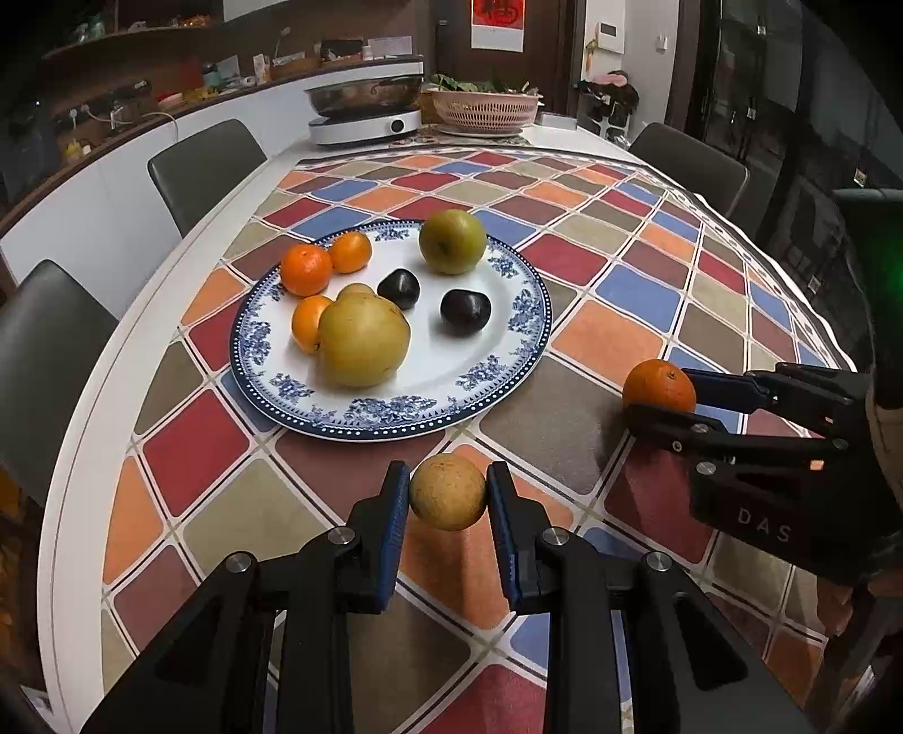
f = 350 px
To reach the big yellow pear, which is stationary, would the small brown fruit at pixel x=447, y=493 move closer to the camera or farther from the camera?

farther

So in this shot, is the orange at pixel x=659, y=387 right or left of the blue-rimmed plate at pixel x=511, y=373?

right

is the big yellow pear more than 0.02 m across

yes

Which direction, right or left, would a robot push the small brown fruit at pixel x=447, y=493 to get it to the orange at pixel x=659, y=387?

right

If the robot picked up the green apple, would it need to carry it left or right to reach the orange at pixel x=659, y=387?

right

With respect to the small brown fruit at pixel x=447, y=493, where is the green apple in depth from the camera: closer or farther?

farther

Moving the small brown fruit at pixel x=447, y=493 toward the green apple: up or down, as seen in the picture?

up

